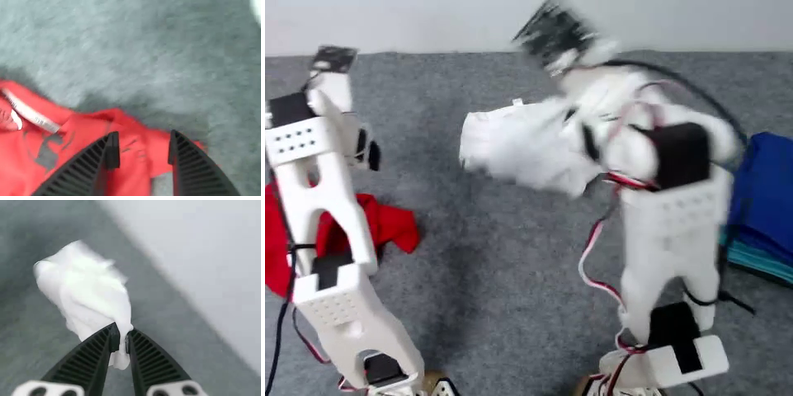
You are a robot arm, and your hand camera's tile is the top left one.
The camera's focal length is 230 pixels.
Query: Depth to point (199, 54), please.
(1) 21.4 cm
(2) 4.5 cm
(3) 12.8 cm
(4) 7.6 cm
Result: (1)
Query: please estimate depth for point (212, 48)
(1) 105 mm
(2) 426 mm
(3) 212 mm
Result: (3)
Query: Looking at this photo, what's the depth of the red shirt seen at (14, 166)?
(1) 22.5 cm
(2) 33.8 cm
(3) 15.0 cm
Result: (1)
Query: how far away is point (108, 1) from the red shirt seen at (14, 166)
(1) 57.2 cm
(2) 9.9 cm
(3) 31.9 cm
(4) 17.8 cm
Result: (4)
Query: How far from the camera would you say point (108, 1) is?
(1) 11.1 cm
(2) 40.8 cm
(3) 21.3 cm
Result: (3)
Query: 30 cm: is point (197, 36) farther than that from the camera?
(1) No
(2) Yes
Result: (1)
